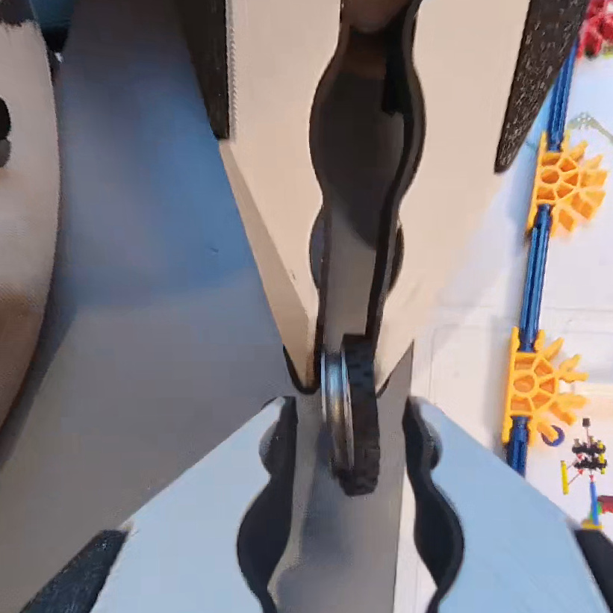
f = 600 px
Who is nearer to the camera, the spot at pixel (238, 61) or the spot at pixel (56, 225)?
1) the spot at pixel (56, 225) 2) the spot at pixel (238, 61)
2
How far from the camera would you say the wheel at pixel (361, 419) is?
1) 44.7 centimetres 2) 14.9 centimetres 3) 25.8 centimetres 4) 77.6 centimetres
2
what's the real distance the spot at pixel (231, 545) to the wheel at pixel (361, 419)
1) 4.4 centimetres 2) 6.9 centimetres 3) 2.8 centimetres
2
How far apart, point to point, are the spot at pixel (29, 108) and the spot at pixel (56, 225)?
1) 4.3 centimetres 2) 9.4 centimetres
1
